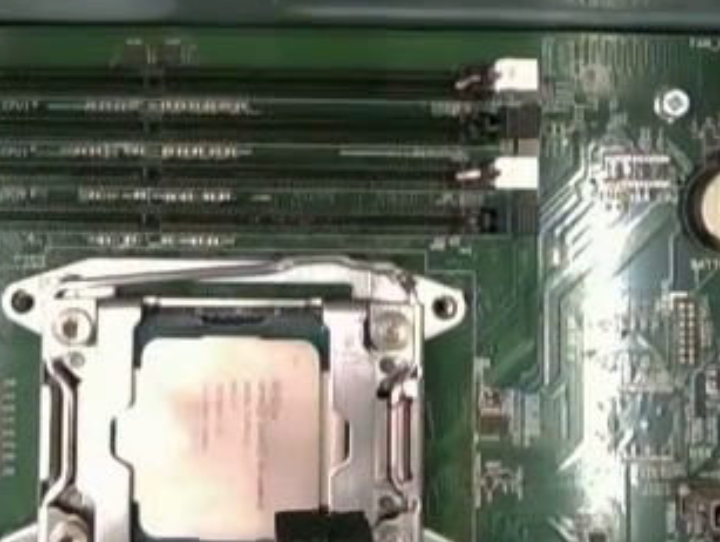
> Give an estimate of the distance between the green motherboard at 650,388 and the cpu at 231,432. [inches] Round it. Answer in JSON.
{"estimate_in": 4}
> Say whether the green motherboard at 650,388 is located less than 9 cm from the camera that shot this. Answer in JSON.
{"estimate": false}
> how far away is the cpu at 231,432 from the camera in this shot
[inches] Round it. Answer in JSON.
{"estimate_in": 8}
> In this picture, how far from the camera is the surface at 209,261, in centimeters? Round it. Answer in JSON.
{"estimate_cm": 21}
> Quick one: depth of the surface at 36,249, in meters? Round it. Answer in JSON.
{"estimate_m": 0.20}
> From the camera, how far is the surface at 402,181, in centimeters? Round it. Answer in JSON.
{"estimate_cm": 21}
